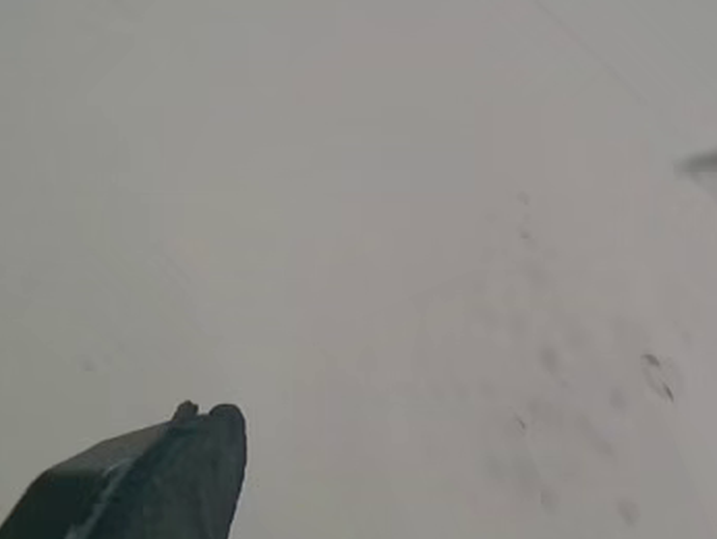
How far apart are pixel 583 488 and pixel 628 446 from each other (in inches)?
0.88

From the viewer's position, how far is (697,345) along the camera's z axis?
0.807 ft

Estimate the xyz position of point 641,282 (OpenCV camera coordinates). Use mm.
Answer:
(90, 4, 252)

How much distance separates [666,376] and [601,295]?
0.031 m

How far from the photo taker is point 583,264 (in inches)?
9.70

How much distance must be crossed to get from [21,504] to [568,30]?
0.288 m

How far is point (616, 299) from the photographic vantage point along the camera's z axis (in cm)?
24.4

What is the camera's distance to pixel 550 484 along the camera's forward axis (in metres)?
0.199

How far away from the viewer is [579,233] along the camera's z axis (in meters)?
0.254

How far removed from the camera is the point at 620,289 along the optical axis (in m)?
0.247

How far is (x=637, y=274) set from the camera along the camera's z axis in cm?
25.3

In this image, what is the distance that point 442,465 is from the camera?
190 millimetres

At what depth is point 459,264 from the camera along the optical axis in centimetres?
22.7

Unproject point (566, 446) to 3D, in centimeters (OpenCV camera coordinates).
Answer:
(5.4, 4.6, 20.7)

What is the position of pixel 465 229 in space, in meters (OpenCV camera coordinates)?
(0.031, -0.012, 0.236)
